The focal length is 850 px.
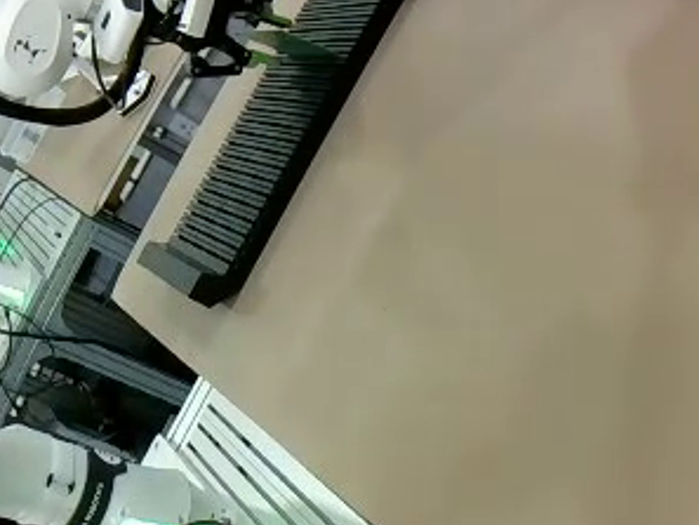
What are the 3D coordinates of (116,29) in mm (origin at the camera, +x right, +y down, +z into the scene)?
(-230, -237, 806)

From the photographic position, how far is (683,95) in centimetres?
54.0

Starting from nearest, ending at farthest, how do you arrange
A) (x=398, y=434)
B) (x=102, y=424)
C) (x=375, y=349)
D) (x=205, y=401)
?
(x=398, y=434)
(x=375, y=349)
(x=205, y=401)
(x=102, y=424)

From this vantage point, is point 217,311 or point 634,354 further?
point 217,311

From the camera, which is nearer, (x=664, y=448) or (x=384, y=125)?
(x=664, y=448)

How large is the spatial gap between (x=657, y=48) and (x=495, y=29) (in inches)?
7.53

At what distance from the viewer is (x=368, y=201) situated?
76.4 centimetres

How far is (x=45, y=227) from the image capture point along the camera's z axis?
2.115 m

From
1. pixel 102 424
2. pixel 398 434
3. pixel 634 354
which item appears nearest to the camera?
pixel 634 354

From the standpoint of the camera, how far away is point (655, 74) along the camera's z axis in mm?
567

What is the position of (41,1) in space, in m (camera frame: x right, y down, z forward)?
(-0.315, -0.277, 0.812)

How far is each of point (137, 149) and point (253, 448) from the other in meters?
1.094

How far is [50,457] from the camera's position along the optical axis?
92.6 centimetres

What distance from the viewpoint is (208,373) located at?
0.840 metres

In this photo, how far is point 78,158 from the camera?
7.122ft

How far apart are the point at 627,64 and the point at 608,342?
221 millimetres

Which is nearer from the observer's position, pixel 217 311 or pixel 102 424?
pixel 217 311

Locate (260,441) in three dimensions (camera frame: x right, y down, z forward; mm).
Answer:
(-106, 212, 986)

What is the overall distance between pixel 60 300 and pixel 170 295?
109.4cm

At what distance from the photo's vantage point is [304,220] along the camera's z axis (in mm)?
834

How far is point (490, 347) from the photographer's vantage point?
1.874 ft

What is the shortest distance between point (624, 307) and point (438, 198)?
0.224m

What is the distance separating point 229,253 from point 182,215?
150 mm
